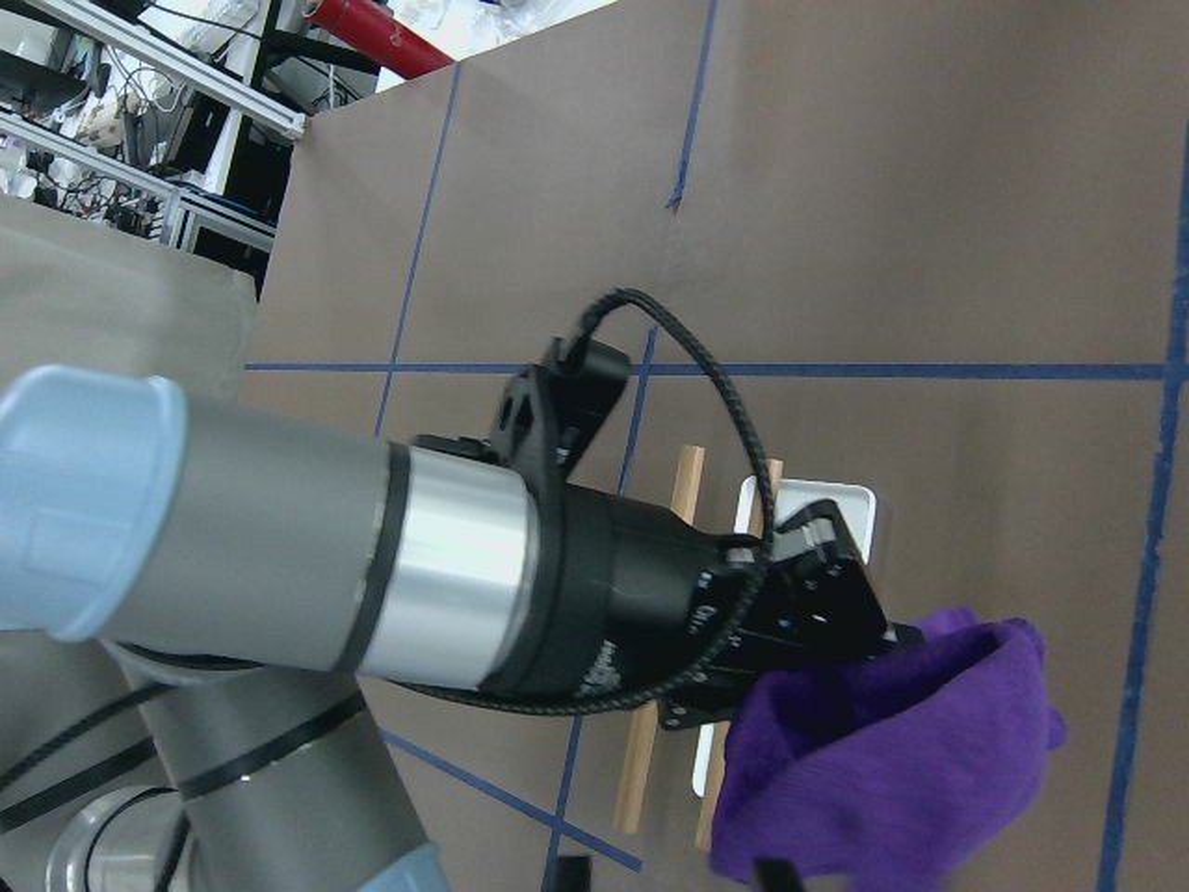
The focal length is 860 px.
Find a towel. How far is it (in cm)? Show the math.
Pixel: (892, 770)
Edge pixels: (725, 750), (1052, 750)
Apparent span = 1052 - 725 = 327 px
Actual span ≈ 12.8 cm
Distance from the camera = focal length × actual span / apparent span = 860 × 12.8 / 327 = 33.7 cm
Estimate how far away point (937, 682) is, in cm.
34.6
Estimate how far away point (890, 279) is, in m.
0.635
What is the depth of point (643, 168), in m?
0.834
